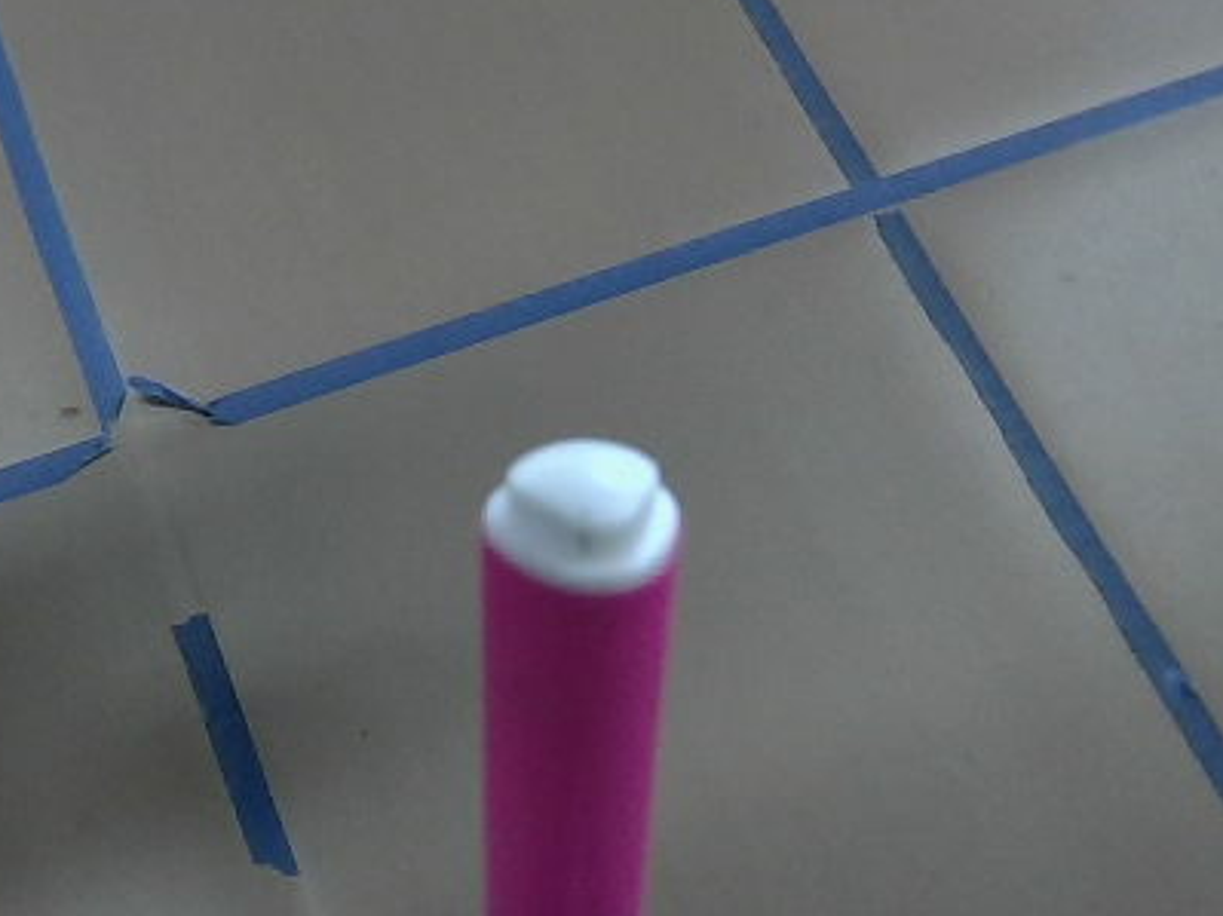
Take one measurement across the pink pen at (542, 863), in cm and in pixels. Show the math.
Physical size ≈ 1.4 cm
Endpoints: (488, 863), (642, 863)
Size in the image = 642 - 488 = 154 px
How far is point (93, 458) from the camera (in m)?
0.40
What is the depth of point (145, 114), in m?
0.44
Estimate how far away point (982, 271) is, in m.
0.43
